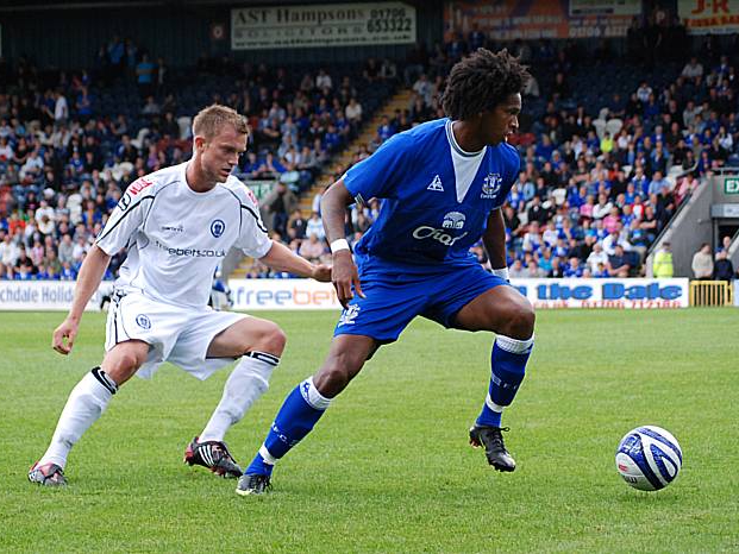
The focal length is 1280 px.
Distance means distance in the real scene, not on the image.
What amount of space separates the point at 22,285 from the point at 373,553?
27.8 meters

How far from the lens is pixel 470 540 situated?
5.32 metres

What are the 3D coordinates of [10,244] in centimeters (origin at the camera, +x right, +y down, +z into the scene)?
(-943, -86, 3367)

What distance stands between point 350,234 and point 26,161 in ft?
43.0

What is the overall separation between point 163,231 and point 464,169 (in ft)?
5.78

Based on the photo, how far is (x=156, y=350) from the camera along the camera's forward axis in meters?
7.22

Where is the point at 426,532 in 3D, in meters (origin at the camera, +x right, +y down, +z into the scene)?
(0.24, 1.09, 5.50)

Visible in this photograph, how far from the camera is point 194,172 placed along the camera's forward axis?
724 centimetres

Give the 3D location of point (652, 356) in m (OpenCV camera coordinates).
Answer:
(3.30, 0.92, 14.99)

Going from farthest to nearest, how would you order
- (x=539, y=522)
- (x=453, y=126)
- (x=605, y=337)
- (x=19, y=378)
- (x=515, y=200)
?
(x=515, y=200) → (x=605, y=337) → (x=19, y=378) → (x=453, y=126) → (x=539, y=522)

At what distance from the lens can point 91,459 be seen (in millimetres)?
7841

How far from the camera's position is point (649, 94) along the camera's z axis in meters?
34.0

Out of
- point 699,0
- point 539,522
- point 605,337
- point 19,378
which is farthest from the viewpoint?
point 699,0

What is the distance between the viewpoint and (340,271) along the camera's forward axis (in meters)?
6.13

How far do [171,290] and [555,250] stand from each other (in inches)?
866

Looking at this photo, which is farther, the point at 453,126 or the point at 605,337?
the point at 605,337

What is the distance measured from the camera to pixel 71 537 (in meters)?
5.45

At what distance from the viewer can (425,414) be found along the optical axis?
1009 centimetres

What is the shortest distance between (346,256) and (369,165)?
0.58 m

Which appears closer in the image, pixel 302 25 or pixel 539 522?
pixel 539 522

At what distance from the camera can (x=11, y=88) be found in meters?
43.0

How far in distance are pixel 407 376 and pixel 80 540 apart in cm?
808

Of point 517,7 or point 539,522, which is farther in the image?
point 517,7
